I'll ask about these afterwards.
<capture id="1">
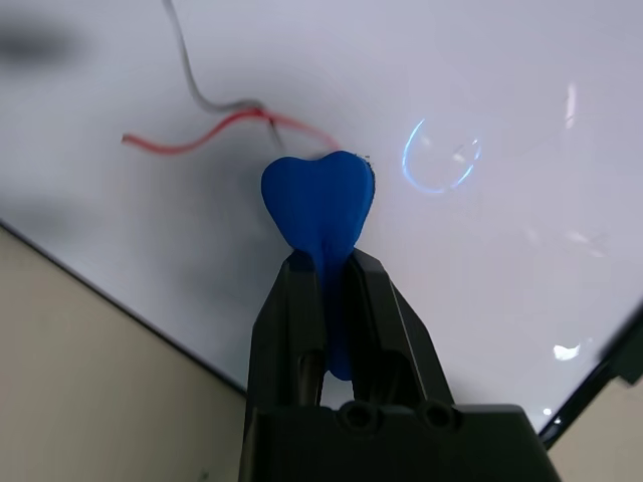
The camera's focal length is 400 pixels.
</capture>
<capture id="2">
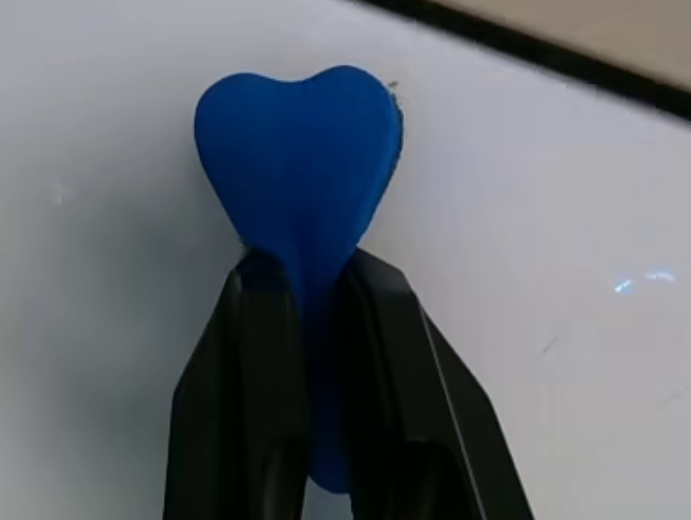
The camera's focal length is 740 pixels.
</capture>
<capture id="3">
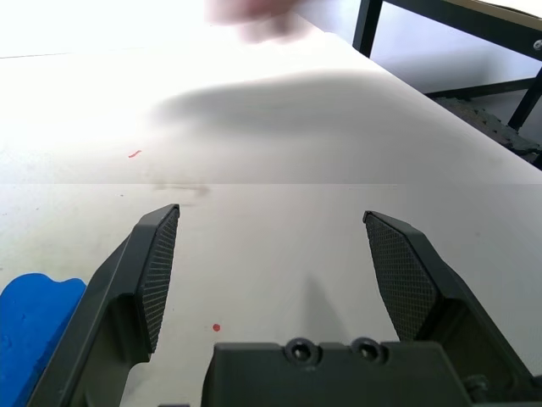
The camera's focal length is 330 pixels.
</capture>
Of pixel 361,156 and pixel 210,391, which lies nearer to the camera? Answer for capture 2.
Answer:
pixel 210,391
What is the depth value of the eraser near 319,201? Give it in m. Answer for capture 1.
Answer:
about 0.124 m
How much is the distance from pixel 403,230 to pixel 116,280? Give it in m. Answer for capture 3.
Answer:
about 0.085 m
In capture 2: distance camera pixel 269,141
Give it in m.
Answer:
about 0.122 m
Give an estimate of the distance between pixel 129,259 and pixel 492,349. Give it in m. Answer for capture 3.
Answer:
about 0.088 m
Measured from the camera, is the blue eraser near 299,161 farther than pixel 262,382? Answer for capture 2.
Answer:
yes
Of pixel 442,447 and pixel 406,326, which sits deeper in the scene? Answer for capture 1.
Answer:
pixel 406,326
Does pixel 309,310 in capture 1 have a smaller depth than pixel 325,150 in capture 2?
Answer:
yes
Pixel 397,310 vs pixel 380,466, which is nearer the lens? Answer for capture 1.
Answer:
pixel 380,466
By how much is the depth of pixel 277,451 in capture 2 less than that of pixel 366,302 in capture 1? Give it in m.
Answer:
0.020 m
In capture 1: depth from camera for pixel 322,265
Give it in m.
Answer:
about 0.124 m
